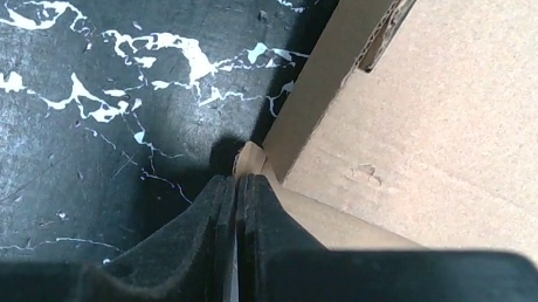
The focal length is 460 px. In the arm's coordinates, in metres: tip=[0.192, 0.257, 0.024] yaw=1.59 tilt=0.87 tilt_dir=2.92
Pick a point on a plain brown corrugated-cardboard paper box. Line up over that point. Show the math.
Plain brown corrugated-cardboard paper box: pixel (475, 127)
Where the gripper would land: (236, 182)
Gap right in the image ≈ 0.064 m
Gap up in the image ≈ 0.019 m
Image right, in the arm's axes = (cos(yaw), sin(yaw)) = (cos(1.59), sin(1.59)) = (-0.019, 1.000)
Image up, in the arm's axes = (-sin(yaw), cos(yaw)) = (-1.000, -0.019)
Move = gap right · image right + gap up · image up = 0.064 · (-0.019, 1.000) + 0.019 · (-1.000, -0.019) = (-0.020, 0.064) m
New position = tip + move = (0.192, 0.257) + (-0.020, 0.064) = (0.172, 0.321) m
Length of the move = √((-0.020)² + 0.064²) = 0.067 m
Lined up before the move (within 0.02 m)? 0.067 ≥ 0.02, so no
